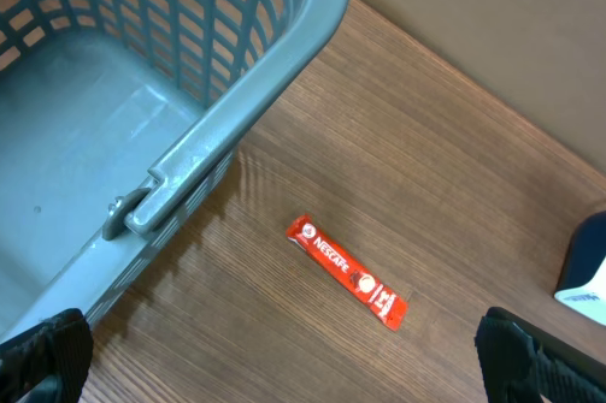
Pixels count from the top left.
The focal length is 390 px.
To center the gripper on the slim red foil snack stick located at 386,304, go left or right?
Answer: right
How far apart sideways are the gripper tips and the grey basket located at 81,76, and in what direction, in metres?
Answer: 0.219 to the left
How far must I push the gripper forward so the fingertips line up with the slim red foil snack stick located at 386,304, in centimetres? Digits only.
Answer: 25.3
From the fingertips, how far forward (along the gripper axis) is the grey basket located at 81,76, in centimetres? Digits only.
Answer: 35.6
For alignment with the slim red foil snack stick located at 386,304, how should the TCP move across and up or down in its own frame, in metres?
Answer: 0.108 to the right, 0.222 down
